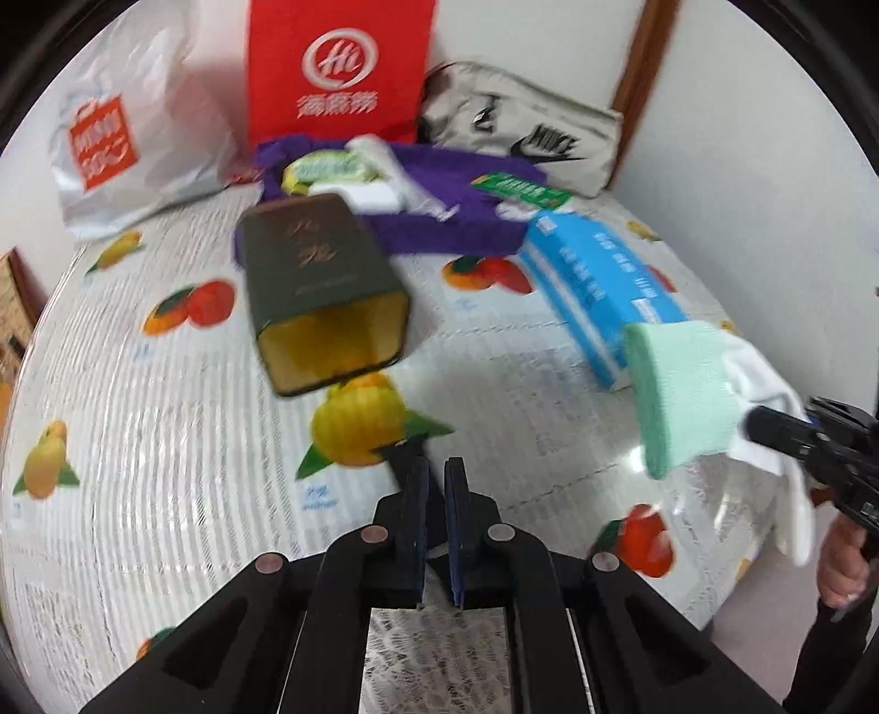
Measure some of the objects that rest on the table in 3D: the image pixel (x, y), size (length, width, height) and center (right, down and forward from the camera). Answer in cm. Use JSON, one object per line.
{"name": "dark green tin box", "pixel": [327, 306], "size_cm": [11.2, 7.6, 6.3], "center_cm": [-7.7, -4.4, 19.2]}

